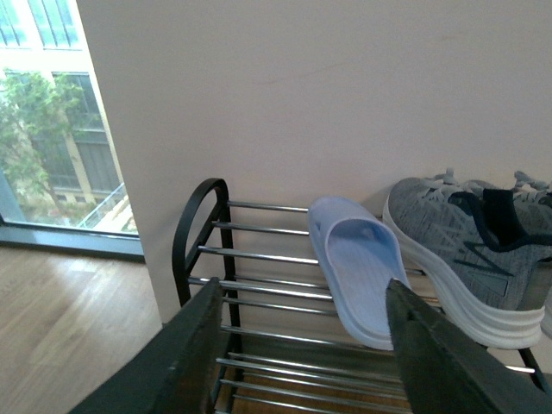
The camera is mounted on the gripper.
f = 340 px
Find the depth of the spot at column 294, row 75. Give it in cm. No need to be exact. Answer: about 47 centimetres
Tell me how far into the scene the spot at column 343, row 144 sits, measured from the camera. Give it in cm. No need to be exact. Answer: about 51 centimetres
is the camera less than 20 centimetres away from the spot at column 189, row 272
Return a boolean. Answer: false
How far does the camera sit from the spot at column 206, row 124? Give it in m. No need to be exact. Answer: about 0.52 metres
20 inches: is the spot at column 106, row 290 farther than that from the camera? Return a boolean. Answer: true
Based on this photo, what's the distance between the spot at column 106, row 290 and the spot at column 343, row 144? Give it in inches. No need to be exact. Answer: about 38 inches
